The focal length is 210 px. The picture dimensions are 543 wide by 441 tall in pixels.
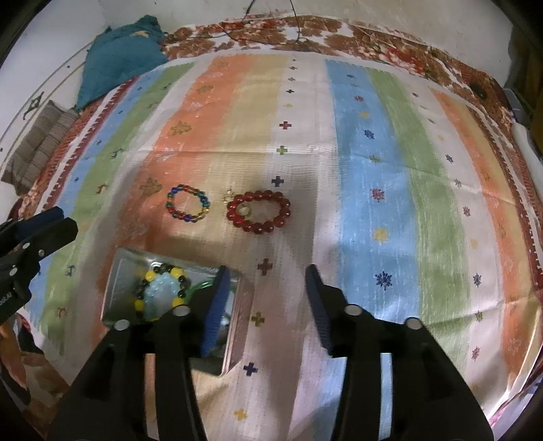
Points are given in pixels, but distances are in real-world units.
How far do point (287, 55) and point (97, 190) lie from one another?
576 mm

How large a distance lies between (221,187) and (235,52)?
0.503 meters

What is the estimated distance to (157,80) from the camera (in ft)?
1.471

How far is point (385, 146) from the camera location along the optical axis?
0.952 feet

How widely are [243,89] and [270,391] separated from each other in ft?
1.652

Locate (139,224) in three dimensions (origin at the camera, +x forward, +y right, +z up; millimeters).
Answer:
(252, -185, -3)

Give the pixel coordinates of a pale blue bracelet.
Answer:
(162, 290)

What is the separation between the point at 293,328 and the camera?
7.47 inches

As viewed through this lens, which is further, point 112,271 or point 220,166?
point 220,166

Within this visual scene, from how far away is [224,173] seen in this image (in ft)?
0.940

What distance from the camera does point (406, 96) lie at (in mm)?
366

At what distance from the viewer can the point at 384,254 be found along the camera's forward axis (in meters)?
0.223

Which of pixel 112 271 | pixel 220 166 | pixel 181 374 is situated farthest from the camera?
pixel 220 166

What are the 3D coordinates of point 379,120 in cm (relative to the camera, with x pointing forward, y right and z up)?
(31.9, 20.2, 18.9)

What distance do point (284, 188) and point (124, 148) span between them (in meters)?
0.337

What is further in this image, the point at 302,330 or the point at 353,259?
the point at 353,259

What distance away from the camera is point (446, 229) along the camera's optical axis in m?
0.229

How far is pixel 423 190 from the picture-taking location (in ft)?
0.837
